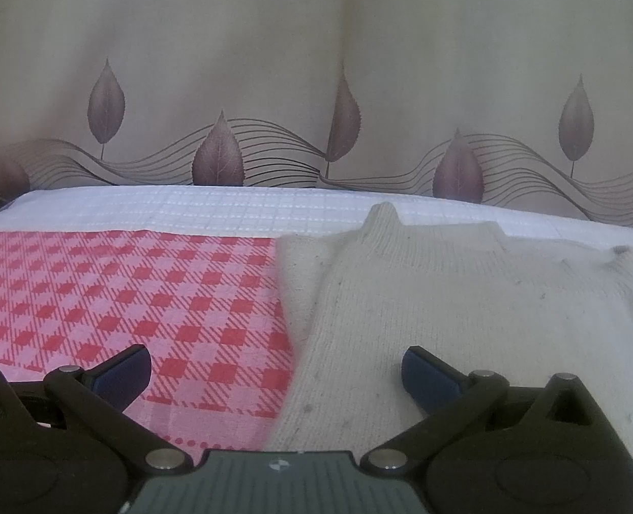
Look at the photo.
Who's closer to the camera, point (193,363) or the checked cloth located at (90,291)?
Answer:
Pretty sure it's point (193,363).
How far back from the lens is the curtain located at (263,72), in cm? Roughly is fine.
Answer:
It's roughly 34 cm from the lens.
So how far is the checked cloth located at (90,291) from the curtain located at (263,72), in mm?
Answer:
About 253 mm, straight-line.
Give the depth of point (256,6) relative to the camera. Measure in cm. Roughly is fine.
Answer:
Close to 30 cm.
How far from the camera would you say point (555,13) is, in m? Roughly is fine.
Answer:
Maybe 0.27 m.
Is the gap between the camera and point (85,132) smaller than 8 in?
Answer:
No.
